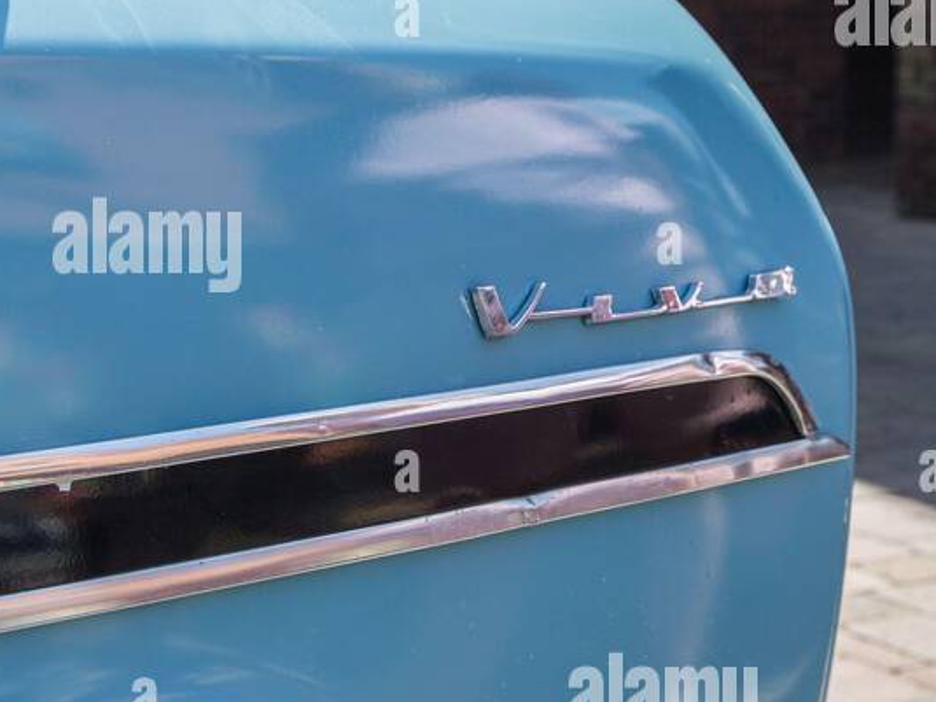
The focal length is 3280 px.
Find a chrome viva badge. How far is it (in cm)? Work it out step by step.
Pixel: (604, 303)
Edges: (473, 315), (793, 287)
Apparent size = sqrt((793 - 473)^2 + (315 - 287)^2) = 321 px
Real size ≈ 16.6 cm
Distance = focal length * real size / apparent size = 3280 * 16.6 / 321 = 169.6 cm
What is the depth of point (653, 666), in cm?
172.1
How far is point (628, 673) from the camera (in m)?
1.714
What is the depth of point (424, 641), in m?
1.655
